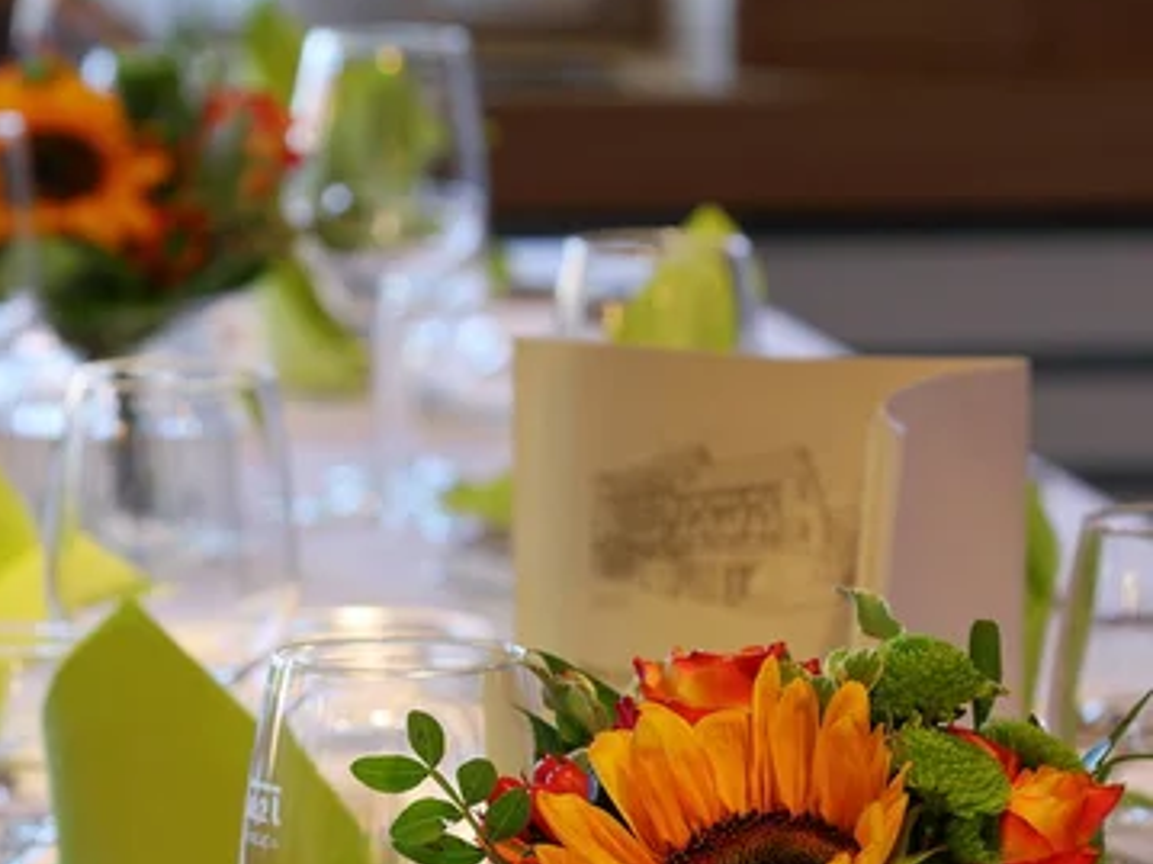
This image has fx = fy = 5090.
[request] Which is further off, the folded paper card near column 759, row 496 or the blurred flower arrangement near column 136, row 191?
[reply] The blurred flower arrangement is the farther one.
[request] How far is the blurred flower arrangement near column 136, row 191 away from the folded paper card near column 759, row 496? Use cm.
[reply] That's roughly 111 centimeters.
